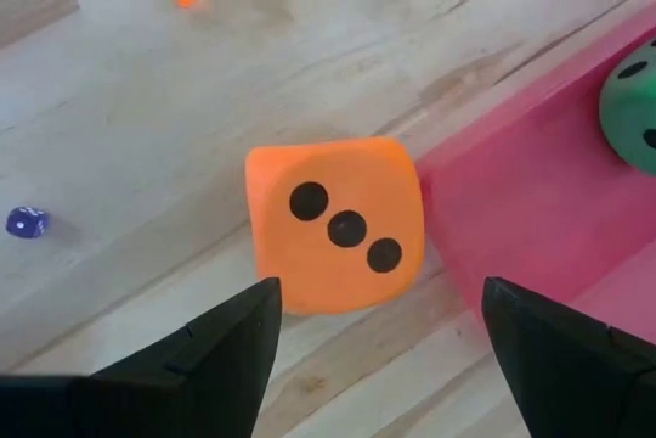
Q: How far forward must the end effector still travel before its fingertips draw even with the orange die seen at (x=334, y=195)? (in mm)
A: 71 millimetres
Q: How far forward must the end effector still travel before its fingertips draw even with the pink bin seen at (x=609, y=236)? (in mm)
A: 192 millimetres
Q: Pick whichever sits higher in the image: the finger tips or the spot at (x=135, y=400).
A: the finger tips
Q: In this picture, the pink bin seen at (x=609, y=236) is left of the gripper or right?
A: right
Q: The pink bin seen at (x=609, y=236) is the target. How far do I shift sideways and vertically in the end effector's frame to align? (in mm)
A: right 195 millimetres; down 61 millimetres
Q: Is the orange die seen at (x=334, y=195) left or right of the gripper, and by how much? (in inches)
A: left 0.7 inches
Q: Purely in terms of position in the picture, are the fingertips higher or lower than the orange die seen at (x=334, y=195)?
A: lower
